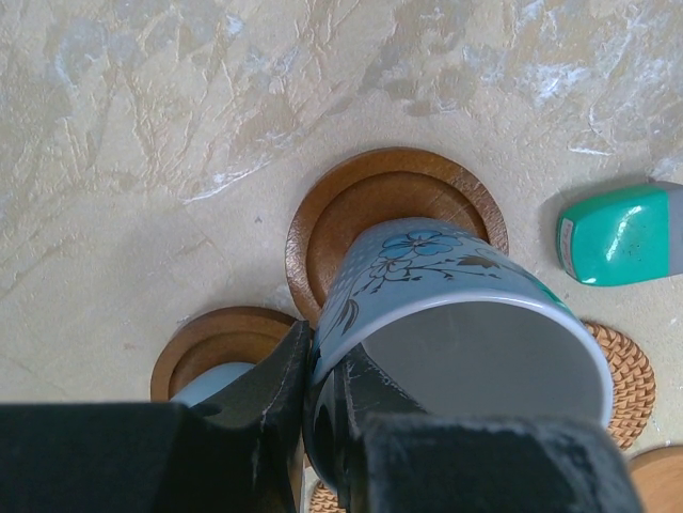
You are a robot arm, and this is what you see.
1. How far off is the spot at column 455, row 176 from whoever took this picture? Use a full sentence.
The spot at column 455, row 176 lies at roughly 19.1 centimeters from the camera.
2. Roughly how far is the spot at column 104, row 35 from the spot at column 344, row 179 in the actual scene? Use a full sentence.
Between the spot at column 104, row 35 and the spot at column 344, row 179, the distance is 12.4 centimeters.
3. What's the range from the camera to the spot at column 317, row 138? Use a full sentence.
The distance between the lens and the spot at column 317, row 138 is 19.6 centimeters.
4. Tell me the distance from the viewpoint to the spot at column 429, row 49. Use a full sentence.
By my estimate, the spot at column 429, row 49 is 18.4 centimeters from the camera.
